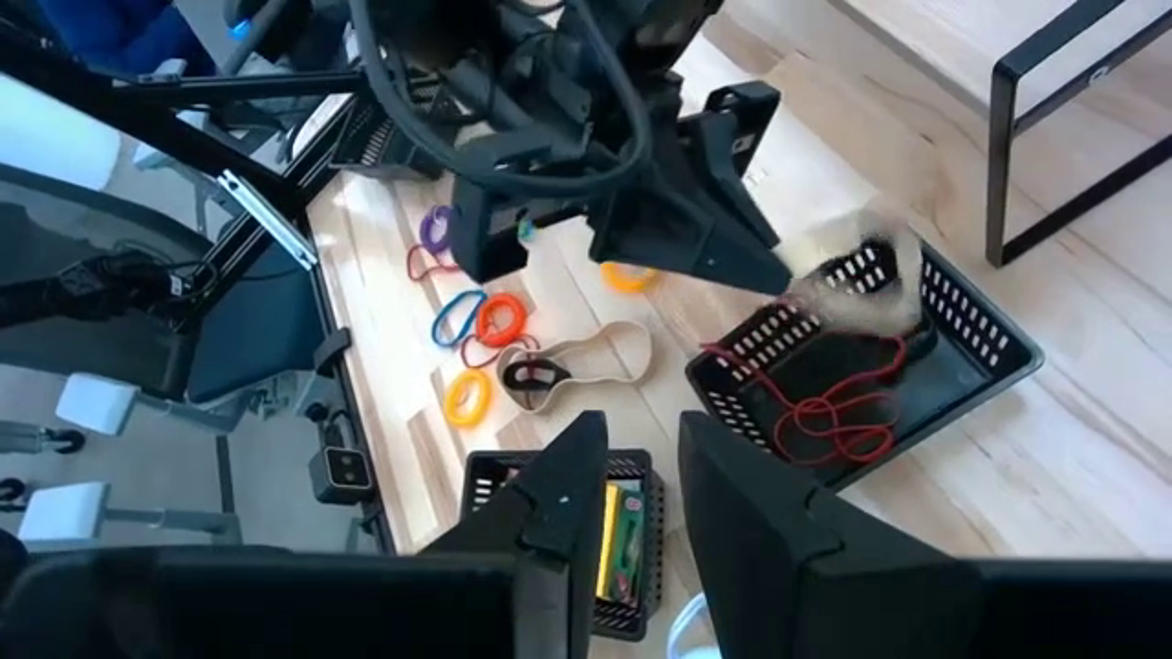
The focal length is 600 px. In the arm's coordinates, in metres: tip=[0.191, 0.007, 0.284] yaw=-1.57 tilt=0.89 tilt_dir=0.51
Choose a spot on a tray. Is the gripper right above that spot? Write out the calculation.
Tray: at (986, 356)
Going straight down, the gripper lands at: (870, 529)
Offset right in the picture ≈ 0.077 m
Offset up in the picture ≈ 0.090 m
Picture right, in the arm's axes = (cos(yaw), sin(yaw)) = (cos(-1.57), sin(-1.57)) = (0.001, -1.000)
Picture up, in the arm's axes = (-sin(yaw), cos(yaw)) = (1.000, 0.001)
Move = offset right × picture right + offset up × picture up = 0.077 × (0.001, -1.000) + 0.090 × (1.000, 0.001) = (0.090, -0.077) m
Goal = tip + move = (0.191, 0.007) + (0.090, -0.077) = (0.281, -0.070) m
Distance to move = √(0.090² + (-0.077)²) = 0.118 m
Lined up (within 0.02 m)? 0.118 ≥ 0.02, so no
